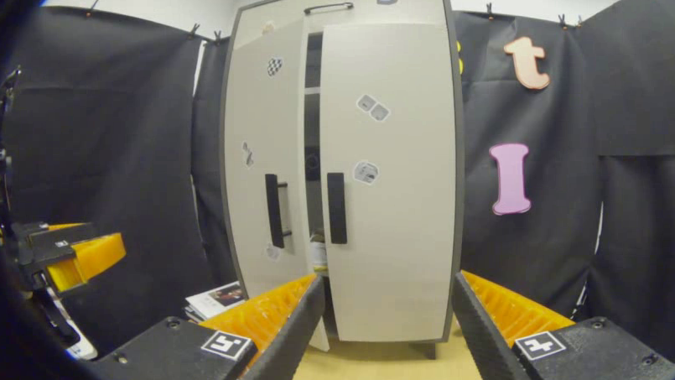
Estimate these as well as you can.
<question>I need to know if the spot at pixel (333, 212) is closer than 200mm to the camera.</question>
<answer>No</answer>
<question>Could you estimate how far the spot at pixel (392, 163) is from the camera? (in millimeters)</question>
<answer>459mm</answer>
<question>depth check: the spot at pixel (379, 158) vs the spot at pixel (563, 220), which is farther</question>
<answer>The spot at pixel (563, 220)</answer>
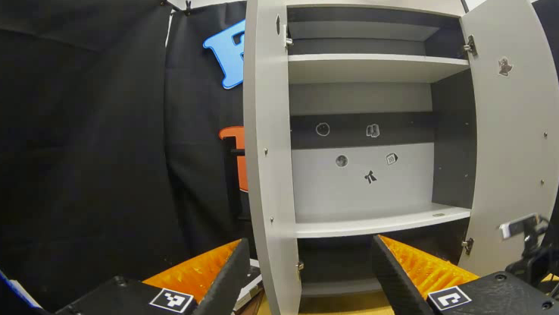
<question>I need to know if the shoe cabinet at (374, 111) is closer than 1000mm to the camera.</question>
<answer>Yes</answer>
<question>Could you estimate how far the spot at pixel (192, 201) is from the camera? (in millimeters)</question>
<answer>1037mm</answer>
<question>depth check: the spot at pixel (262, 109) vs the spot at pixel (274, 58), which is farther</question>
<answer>The spot at pixel (274, 58)</answer>
